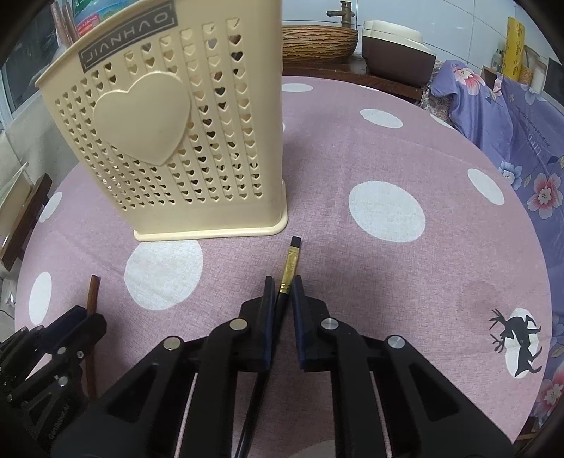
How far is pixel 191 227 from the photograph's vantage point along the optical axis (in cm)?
14.8

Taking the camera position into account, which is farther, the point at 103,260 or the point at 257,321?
the point at 103,260

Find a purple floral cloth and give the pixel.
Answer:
[511, 148]

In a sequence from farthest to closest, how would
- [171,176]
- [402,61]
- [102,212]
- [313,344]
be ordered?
[402,61], [102,212], [171,176], [313,344]

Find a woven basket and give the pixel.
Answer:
[317, 42]

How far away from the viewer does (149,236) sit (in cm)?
15.2

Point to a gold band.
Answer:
(290,264)

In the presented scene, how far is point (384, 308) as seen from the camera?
0.12 meters

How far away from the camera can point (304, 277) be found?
0.13 metres

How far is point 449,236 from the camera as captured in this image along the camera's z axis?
14.5cm

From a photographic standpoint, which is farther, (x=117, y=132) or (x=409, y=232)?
(x=409, y=232)

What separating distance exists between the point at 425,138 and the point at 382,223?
0.20 metres

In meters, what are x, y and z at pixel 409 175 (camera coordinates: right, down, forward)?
(0.131, -0.054, 0.192)

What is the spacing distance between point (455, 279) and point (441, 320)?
3.7cm

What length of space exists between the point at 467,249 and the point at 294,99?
332 mm

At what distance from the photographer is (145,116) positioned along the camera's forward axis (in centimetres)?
7.4

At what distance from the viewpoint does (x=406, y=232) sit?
0.494ft

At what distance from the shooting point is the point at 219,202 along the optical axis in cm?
12.9

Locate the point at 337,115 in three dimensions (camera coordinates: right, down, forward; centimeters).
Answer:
(7.9, -16.1, 27.5)

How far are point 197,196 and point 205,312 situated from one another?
0.07 m

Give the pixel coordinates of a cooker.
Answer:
(398,45)
